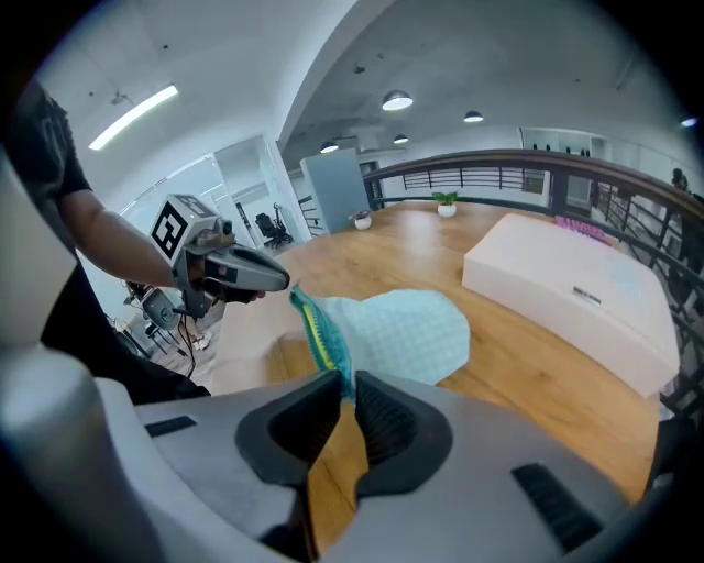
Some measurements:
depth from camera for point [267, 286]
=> roughly 194 millimeters
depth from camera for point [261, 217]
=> roughly 4635 millimeters
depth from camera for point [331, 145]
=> roughly 3808 millimeters
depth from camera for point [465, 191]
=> roughly 4641 millimeters
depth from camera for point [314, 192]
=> roughly 601 millimeters
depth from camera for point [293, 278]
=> roughly 439 millimeters
